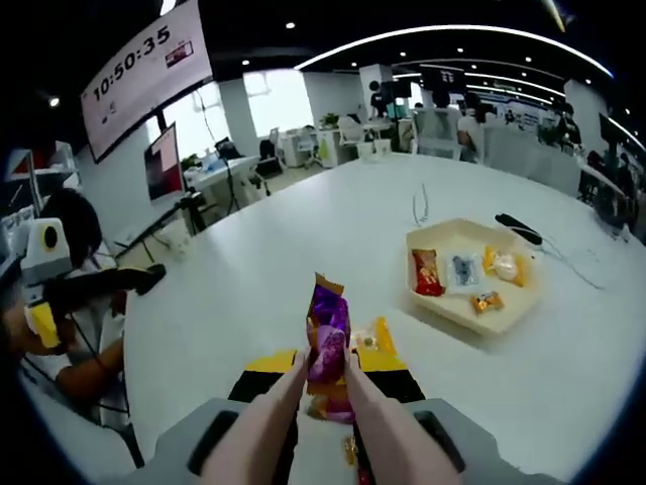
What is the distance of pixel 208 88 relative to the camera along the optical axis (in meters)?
2.516

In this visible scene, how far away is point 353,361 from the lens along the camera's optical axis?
0.090 meters

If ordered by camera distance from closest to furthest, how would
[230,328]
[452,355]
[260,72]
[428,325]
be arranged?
[452,355], [428,325], [230,328], [260,72]

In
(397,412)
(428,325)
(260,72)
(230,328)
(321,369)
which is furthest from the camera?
(260,72)

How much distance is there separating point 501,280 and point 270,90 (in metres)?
4.581

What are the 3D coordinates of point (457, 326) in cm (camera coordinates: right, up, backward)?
(11.0, -6.4, -14.7)

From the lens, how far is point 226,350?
0.164 meters

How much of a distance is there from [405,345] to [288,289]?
0.404 ft

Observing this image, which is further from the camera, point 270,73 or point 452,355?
point 270,73

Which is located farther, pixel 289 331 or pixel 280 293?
pixel 280 293

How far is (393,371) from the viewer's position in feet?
0.257

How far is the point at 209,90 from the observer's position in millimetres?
2547

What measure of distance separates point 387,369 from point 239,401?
61mm

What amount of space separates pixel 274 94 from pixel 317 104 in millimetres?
907

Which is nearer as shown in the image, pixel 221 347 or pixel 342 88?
pixel 221 347

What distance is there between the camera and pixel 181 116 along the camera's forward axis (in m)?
2.373

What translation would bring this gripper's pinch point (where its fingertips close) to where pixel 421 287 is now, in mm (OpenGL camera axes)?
(77, 21, -56)

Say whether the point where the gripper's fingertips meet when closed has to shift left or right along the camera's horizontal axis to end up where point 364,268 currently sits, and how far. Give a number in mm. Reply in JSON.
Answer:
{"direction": "right", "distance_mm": 28}

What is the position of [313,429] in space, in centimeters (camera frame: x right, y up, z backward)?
(-0.9, -12.3, -10.8)

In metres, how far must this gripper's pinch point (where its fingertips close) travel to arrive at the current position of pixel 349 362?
0.038

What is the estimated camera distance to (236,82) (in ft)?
9.116

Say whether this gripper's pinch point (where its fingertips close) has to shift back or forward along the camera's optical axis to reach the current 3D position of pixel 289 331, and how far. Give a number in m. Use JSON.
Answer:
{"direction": "forward", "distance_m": 0.045}

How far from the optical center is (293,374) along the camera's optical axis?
0.259 ft

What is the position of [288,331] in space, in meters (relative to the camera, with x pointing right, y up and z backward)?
(-0.033, -0.070, -0.172)

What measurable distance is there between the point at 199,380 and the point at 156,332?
99mm

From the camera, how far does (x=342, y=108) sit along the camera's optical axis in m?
3.529

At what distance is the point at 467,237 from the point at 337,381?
0.231 m
